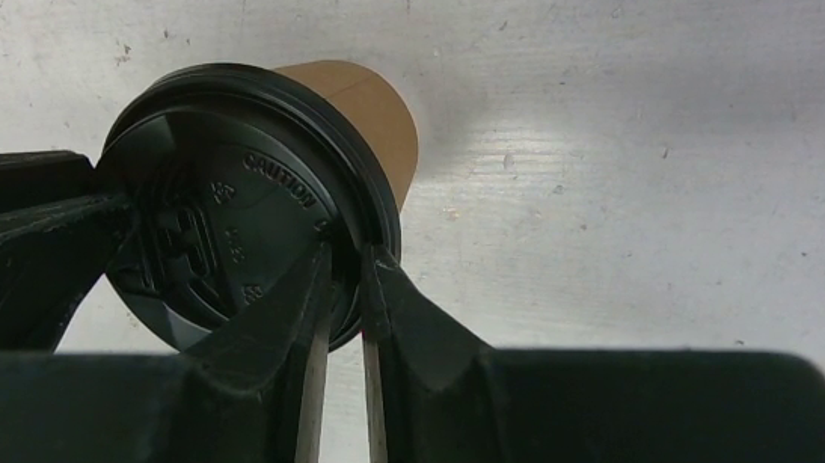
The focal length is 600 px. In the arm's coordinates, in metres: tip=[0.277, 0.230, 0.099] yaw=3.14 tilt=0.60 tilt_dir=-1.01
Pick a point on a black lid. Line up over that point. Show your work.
Black lid: at (243, 169)
Going straight down, the gripper lands at: (344, 256)
Error right in the picture ≈ -0.025 m
Error up in the picture ≈ 0.021 m
Picture right, in the arm's axes = (cos(yaw), sin(yaw)) = (cos(3.14), sin(3.14)) = (-1.000, 0.002)
Picture up, in the arm's axes = (-sin(yaw), cos(yaw)) = (-0.002, -1.000)
Move = error right * picture right + error up * picture up = -0.025 * (-1.000, 0.002) + 0.021 * (-0.002, -1.000) = (0.025, -0.021) m
Target = tip + move = (0.277, 0.230) + (0.025, -0.021) = (0.302, 0.209) m
Distance to move = sqrt(0.025^2 + (-0.021)^2) = 0.033 m
Lined up to begin with (within 0.02 m)? 0.033 >= 0.02, so no
